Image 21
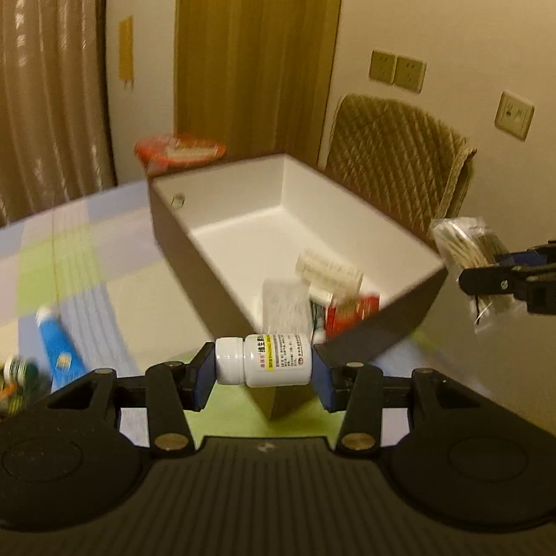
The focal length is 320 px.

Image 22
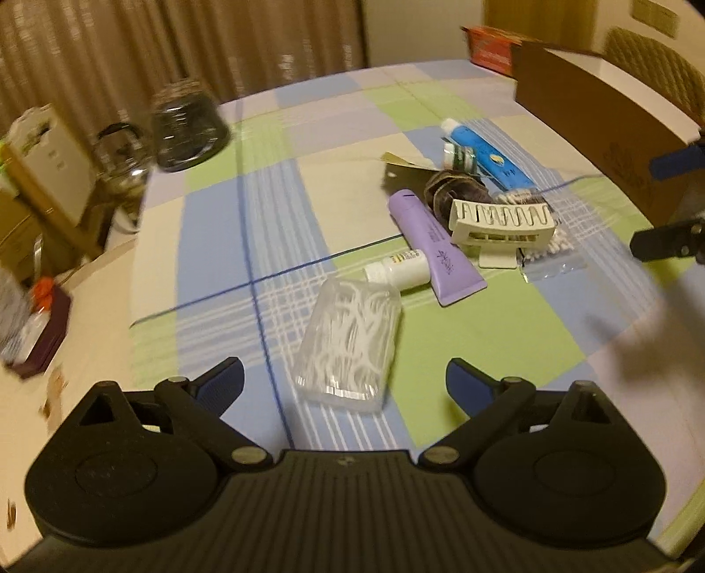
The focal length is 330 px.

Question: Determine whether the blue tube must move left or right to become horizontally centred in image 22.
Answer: Left.

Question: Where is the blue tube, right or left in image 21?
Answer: Left.

